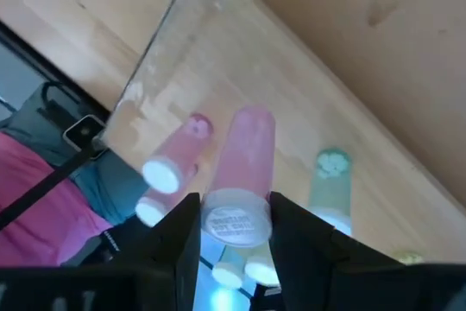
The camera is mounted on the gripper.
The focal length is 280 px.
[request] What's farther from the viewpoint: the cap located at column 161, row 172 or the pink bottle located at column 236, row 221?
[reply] cap
